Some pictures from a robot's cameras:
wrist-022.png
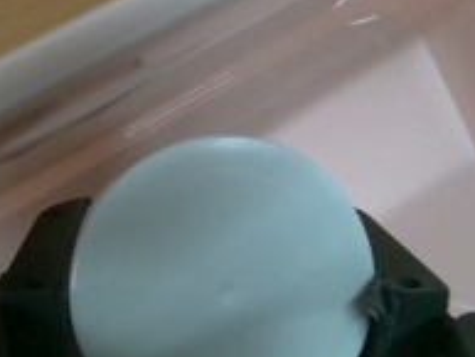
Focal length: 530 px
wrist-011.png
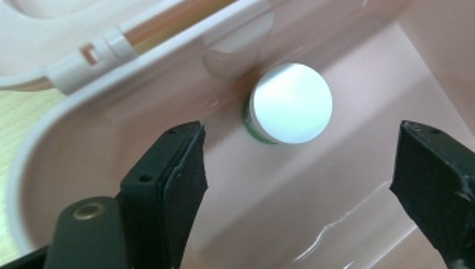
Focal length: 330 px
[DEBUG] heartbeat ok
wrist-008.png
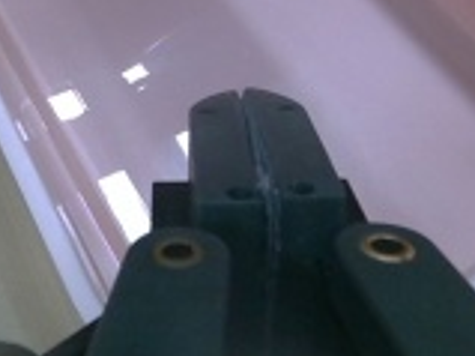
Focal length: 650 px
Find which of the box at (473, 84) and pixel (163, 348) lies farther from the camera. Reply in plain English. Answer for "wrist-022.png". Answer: Probably the box at (473, 84).
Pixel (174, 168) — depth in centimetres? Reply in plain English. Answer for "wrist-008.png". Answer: Estimated at 22.1 centimetres.
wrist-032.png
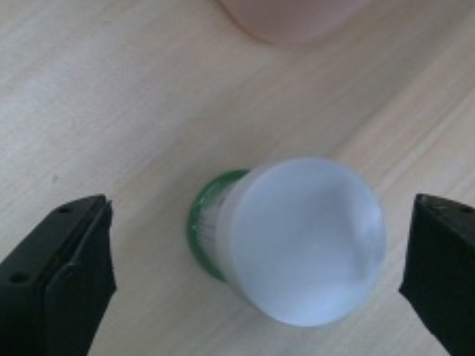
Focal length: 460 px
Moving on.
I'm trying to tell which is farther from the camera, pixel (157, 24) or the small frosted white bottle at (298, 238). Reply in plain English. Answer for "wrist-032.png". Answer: Pixel (157, 24).
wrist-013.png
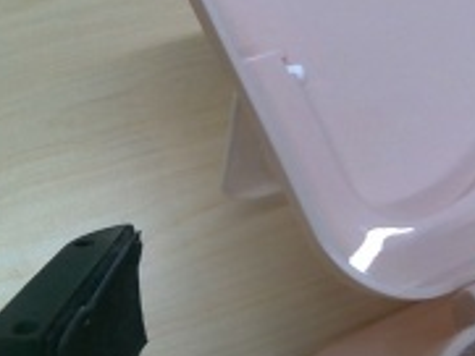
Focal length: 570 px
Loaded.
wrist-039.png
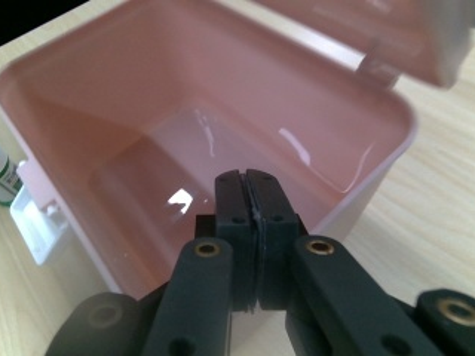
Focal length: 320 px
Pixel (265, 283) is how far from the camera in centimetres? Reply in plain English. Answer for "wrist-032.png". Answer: Close to 10.3 centimetres.
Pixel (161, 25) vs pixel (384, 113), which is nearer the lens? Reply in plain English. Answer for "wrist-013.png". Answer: Pixel (384, 113) is closer to the camera.
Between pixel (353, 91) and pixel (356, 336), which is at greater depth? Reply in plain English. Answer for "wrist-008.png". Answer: Looks like pixel (353, 91).
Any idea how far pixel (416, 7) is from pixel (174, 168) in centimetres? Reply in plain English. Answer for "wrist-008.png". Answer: The distance is about 10.8 centimetres.
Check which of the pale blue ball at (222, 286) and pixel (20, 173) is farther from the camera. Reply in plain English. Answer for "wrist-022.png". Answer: It's pixel (20, 173).
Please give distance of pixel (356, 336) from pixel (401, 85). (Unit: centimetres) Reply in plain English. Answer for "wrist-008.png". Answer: 17.4 centimetres or so.
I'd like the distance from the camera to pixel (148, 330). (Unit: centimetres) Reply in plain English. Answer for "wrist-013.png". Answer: 23.5 centimetres.
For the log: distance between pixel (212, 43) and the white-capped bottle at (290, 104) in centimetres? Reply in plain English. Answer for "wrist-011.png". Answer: I get 7.3 centimetres.
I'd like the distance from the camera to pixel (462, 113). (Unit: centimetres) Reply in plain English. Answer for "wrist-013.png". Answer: Roughly 18.3 centimetres from the viewpoint.
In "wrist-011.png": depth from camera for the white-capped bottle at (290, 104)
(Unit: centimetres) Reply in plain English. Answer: About 15.6 centimetres from the camera.
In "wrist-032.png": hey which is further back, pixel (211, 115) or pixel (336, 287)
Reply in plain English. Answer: Pixel (211, 115).
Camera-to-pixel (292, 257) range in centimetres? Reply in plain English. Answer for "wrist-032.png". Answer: Around 10.6 centimetres.
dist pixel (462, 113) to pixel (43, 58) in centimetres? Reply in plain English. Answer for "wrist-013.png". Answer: approx 17.9 centimetres
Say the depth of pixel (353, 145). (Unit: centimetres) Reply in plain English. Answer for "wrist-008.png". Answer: Roughly 22.3 centimetres.
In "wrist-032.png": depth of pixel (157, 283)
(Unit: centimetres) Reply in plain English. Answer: Roughly 14.9 centimetres.
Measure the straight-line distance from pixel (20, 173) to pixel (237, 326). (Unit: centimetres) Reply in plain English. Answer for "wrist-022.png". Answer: About 9.1 centimetres.
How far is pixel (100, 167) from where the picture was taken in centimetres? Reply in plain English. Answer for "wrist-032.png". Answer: Maybe 14.5 centimetres.
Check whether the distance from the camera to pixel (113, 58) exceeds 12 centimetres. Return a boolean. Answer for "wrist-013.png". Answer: true
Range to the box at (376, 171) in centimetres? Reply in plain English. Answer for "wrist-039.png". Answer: Close to 13.2 centimetres.
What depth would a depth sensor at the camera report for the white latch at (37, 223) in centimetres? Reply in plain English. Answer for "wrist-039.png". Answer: Roughly 17.0 centimetres.
